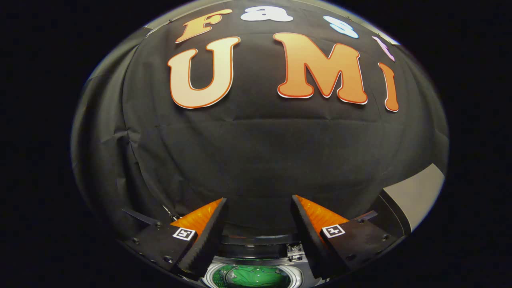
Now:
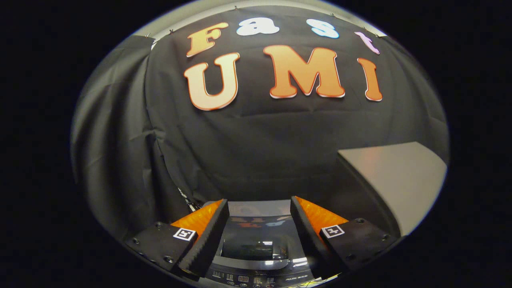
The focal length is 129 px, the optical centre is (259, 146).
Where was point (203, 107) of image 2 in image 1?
[184, 104]
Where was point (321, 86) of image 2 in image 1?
[342, 88]
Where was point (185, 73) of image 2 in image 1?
[169, 62]
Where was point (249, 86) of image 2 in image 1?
[249, 79]
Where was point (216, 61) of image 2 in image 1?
[208, 46]
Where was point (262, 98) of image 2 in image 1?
[265, 96]
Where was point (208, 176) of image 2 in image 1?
[191, 188]
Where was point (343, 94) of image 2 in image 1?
[365, 101]
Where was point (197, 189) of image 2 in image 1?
[180, 201]
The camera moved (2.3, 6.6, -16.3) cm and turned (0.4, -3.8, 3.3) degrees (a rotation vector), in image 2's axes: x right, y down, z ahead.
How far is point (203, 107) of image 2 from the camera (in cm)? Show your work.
Match in image 1: (184, 104)
Lens distortion: too large to triangulate
Estimated depth ≈ 60.6 cm
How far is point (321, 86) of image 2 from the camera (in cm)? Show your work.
Match in image 1: (342, 88)
Lens distortion: too large to triangulate
Estimated depth ≈ 50.5 cm
